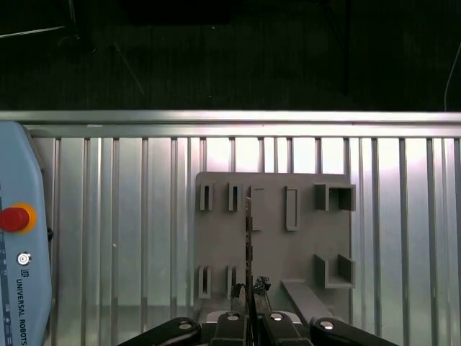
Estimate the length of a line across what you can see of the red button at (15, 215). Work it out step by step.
Physical size ~ 2.8 cm
Edges: (15, 207), (15, 231)
Size in pixels = 231 - 207 = 24 px
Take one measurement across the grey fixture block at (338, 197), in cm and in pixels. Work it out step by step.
Physical size ~ 4.9 cm
Edges: (315, 197), (354, 197)
Size in pixels = 354 - 315 = 39 px
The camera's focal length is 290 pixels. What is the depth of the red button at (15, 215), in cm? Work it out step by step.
Depth = focal length * physical size / size in pixels = 290 * 2.8 / 24 = 33.8 cm
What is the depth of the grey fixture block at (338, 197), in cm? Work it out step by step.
Depth = focal length * physical size / size in pixels = 290 * 4.9 / 39 = 36.4 cm
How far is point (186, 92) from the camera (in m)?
1.22
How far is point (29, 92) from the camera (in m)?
1.21
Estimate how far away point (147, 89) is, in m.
1.22
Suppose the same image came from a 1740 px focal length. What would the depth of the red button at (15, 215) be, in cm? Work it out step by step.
Depth = focal length * physical size / size in pixels = 1740 * 2.8 / 24 = 203.0 cm
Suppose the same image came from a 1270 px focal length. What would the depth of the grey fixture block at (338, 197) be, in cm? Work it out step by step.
Depth = focal length * physical size / size in pixels = 1270 * 4.9 / 39 = 159.6 cm
